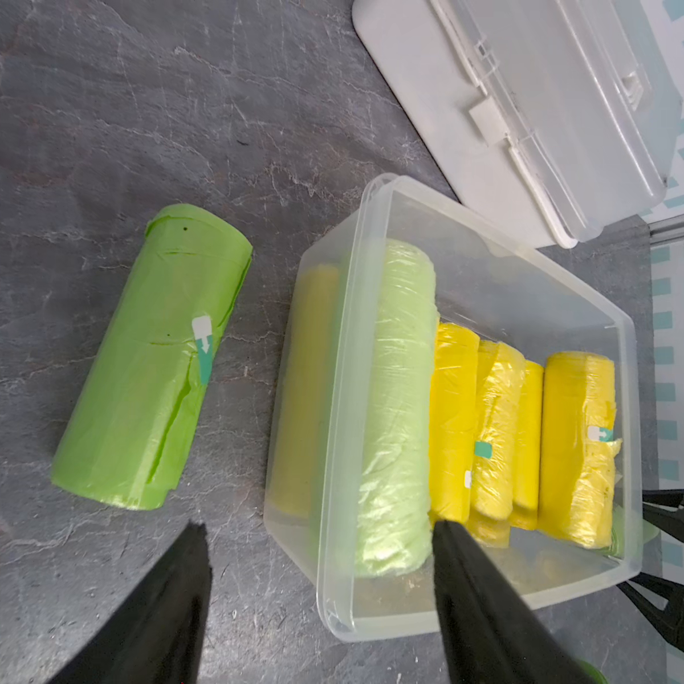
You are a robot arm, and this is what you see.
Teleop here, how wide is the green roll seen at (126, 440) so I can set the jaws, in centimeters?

Roughly 4.7 centimeters.

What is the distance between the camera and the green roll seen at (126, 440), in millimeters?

Roughly 152 millimeters.

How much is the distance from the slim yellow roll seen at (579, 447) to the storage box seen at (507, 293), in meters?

Roughly 0.125 meters.

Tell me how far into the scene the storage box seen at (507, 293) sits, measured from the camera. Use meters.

Roughly 0.300 meters.

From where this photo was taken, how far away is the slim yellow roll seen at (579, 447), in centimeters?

Roughly 29.6 centimeters.

